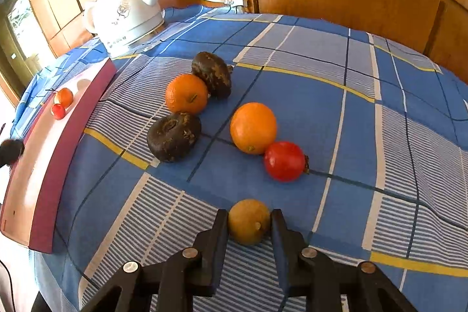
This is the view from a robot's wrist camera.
> Looking at the picture, what's the actual width of the red pomegranate at pixel (284, 161)? Report lengths in inches. A rough figure will do. Write numbers in words.
One inch
> Estimate depth: the yellow-brown fruit at pixel (249, 221). Report lengths in inches. A rough figure will do. Write numbers in words.
Four inches
> In this picture, how far from the camera is the red pomegranate at pixel (284, 161)? Report lengths in inches. A rough figure will do. Write numbers in words.
Five inches
> How far does the red pomegranate at pixel (284, 161) sit from the blue checked cloth at pixel (398, 147)? Report lengths in inches. A rough figure will do. Write numbers in words.
Five inches
